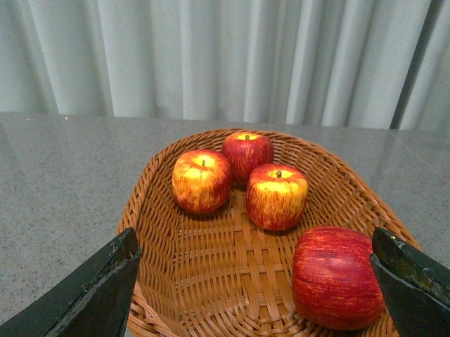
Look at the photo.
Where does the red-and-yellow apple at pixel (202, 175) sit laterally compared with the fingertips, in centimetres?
3.2 centimetres left, roughly.

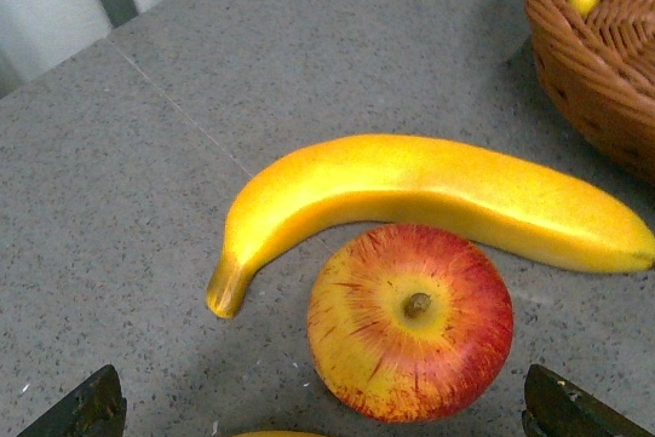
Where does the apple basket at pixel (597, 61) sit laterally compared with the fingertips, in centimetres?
12.0 centimetres right, roughly.

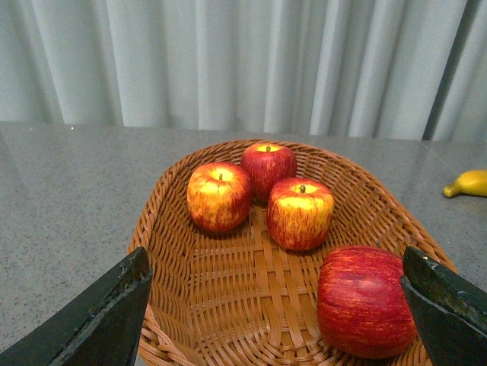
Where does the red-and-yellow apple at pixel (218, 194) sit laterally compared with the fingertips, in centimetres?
3.2 centimetres left, roughly.

